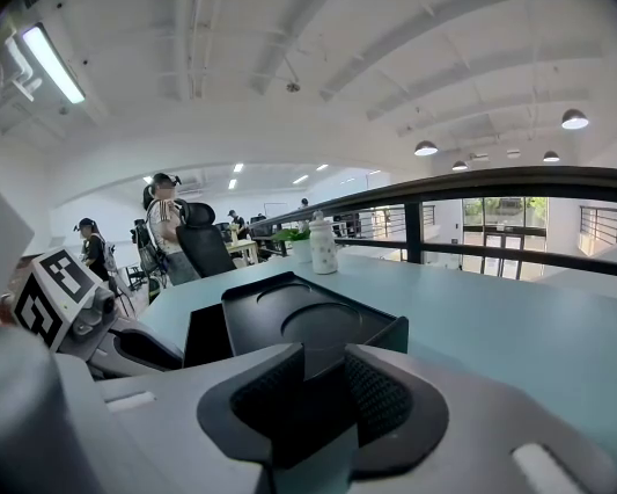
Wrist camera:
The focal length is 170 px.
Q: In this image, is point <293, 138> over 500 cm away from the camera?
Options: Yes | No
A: No
